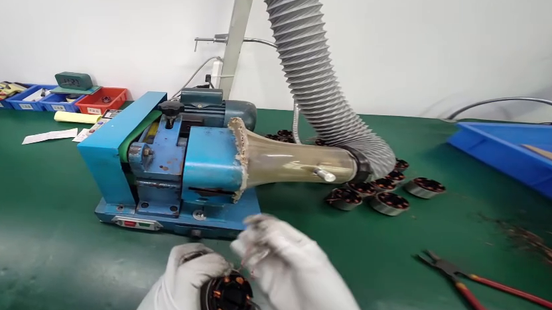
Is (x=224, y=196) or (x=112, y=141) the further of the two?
(x=224, y=196)

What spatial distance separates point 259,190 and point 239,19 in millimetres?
559

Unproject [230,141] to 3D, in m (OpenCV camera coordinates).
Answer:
(-0.060, -0.026, 0.326)

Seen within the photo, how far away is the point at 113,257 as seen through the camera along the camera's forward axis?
0.938 feet

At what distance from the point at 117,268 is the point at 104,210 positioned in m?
0.111

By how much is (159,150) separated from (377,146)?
0.333m

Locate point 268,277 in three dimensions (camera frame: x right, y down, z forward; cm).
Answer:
(-1.0, 15.1, 23.8)

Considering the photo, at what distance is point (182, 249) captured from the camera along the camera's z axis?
186 millimetres

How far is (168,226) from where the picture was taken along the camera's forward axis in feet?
1.083

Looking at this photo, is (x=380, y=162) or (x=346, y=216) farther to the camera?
(x=346, y=216)

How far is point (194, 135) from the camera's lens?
0.313 m

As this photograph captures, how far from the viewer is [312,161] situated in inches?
14.22

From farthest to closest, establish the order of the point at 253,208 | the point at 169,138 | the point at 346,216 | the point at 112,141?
the point at 346,216 → the point at 253,208 → the point at 169,138 → the point at 112,141

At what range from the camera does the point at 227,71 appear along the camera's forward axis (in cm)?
60.4

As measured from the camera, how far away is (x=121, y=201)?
294 mm

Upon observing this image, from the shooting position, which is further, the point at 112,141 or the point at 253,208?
the point at 253,208

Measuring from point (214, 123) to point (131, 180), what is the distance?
25.3 centimetres

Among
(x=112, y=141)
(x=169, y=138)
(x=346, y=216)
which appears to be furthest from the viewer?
(x=346, y=216)

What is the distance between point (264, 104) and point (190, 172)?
0.782m

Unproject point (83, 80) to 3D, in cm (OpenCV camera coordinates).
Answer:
(-66.6, -36.6, 53.0)

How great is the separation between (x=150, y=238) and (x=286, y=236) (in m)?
0.247

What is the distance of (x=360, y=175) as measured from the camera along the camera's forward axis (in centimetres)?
39.9

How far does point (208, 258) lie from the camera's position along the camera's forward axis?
7.32 inches
